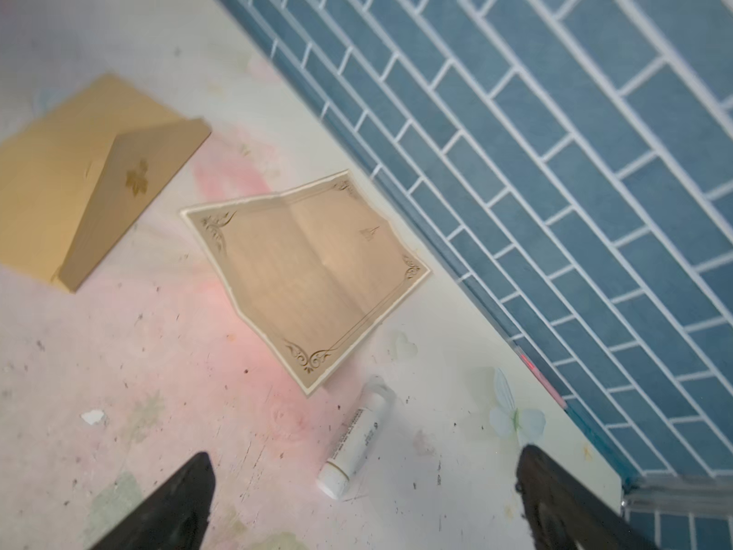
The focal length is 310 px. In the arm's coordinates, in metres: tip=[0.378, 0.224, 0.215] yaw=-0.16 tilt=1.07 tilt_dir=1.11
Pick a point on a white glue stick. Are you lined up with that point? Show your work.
White glue stick: at (346, 459)
Spot straight below the gripper: (238, 475)
Offset right in the picture ~ 0.084 m
Offset up in the picture ~ 0.011 m
Picture right, in the arm's axes = (cos(yaw), sin(yaw)) = (cos(-0.16), sin(-0.16)) = (0.987, -0.159)
Picture up, in the arm's axes = (-sin(yaw), cos(yaw)) = (0.159, 0.987)
Move = offset right * picture right + offset up * picture up = 0.084 * (0.987, -0.159) + 0.011 * (0.159, 0.987) = (0.085, -0.002) m
Goal = tip + move = (0.378, 0.224) + (0.085, -0.002) = (0.463, 0.222) m
Distance to move = sqrt(0.085**2 + (-0.002)**2) = 0.085 m
Lined up (within 0.02 m)? 0.085 >= 0.02, so no
